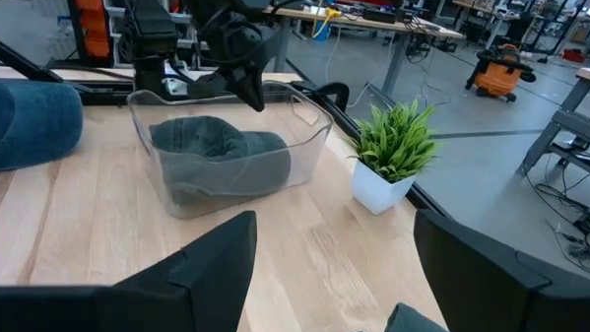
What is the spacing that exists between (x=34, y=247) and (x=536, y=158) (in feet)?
9.433

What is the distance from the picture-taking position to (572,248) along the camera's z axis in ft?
5.835

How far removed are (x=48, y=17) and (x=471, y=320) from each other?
298.3 cm

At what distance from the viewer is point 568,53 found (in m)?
4.622

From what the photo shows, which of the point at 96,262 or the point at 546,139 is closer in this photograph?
the point at 96,262

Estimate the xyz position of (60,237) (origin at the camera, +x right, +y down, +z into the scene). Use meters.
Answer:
(-0.262, 0.080, 0.357)

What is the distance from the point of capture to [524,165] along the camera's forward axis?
238.6cm

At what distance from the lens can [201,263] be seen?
0.068 metres

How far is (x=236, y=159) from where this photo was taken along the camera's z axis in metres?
0.388

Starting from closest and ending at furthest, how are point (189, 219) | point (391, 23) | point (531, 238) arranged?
point (189, 219) → point (531, 238) → point (391, 23)

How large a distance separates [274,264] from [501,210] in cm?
211.8

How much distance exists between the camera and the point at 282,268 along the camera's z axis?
371 millimetres

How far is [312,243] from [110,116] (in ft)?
1.418

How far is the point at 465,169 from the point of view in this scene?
2.339 meters

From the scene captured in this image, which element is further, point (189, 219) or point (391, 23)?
point (391, 23)

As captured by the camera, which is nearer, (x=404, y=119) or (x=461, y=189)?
(x=404, y=119)

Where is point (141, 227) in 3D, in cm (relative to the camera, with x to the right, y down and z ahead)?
(-18.6, 7.4, 38.8)

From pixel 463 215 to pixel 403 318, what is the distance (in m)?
1.929

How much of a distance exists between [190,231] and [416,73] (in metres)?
4.236

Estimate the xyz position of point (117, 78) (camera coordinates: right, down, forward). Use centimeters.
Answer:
(-37.1, -18.3, 67.1)

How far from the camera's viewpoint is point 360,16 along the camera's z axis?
8.024ft

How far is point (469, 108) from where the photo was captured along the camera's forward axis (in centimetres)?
339.0

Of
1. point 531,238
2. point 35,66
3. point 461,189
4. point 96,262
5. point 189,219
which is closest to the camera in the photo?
point 96,262
